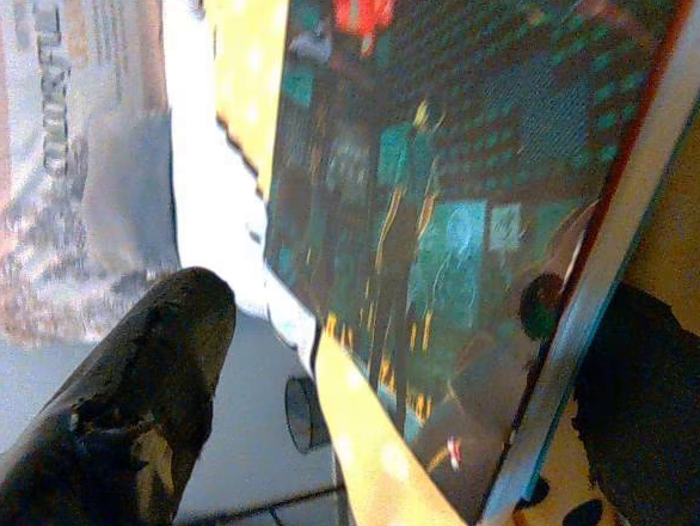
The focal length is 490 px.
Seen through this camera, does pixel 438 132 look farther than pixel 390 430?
No

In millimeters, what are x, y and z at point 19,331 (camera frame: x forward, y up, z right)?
(1235, -173, -832)

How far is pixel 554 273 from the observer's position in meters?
0.076

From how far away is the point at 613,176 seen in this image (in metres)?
0.069

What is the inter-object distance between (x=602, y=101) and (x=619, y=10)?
0.012 metres

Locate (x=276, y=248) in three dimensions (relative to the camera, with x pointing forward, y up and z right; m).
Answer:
(0.211, 0.006, -0.032)

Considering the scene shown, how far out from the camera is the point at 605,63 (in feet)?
0.223

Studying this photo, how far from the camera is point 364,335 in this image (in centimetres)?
14.4

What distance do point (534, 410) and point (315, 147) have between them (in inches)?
4.29

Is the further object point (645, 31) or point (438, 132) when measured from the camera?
point (438, 132)

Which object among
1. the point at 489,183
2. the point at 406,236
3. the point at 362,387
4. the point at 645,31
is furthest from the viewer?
the point at 362,387

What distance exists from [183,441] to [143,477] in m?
0.010

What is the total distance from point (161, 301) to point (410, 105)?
0.230 feet

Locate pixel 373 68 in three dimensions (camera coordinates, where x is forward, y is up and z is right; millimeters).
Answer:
(124, 50, 6)

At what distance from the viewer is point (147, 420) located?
6.4cm

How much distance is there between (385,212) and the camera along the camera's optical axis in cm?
12.5

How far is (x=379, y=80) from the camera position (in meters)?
0.123

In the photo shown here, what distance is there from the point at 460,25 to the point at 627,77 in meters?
0.041

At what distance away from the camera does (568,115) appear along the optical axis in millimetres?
74

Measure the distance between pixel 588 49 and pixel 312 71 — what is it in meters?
0.102

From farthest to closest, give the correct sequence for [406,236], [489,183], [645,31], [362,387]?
[362,387] > [406,236] > [489,183] > [645,31]

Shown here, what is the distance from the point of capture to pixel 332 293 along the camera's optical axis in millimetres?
164

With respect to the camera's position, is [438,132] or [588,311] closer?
[588,311]
